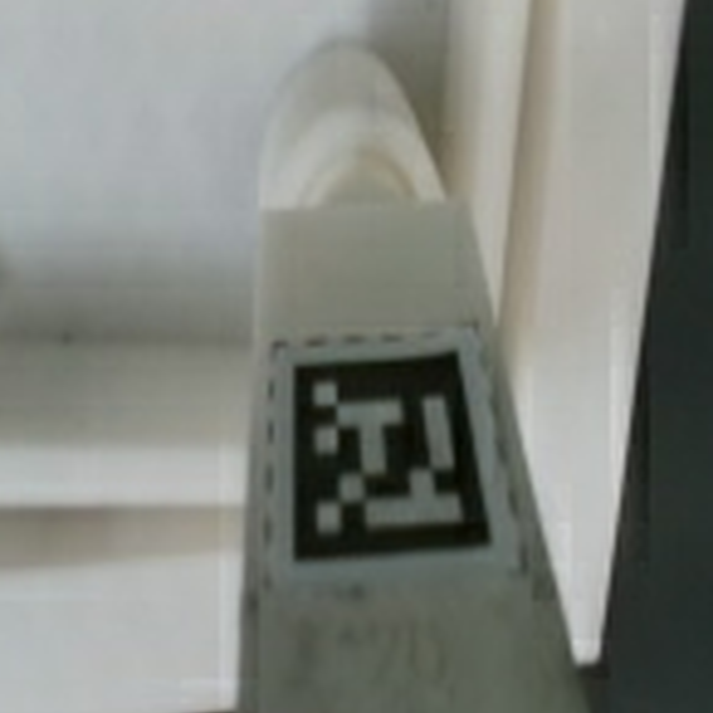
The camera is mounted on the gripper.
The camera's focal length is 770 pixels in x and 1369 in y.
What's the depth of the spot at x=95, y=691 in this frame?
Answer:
Close to 5.9 in.
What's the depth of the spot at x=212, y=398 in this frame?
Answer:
Close to 5.9 in.
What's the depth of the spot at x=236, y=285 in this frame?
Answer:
Close to 6.3 in.
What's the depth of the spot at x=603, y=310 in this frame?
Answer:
Close to 5.6 in.
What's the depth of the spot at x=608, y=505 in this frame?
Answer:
Close to 6.0 in.
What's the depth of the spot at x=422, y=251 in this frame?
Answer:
Close to 3.9 in.
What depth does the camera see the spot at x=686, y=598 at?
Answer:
Estimated at 7.6 in.
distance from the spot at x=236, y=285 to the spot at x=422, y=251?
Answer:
About 2.8 in apart.
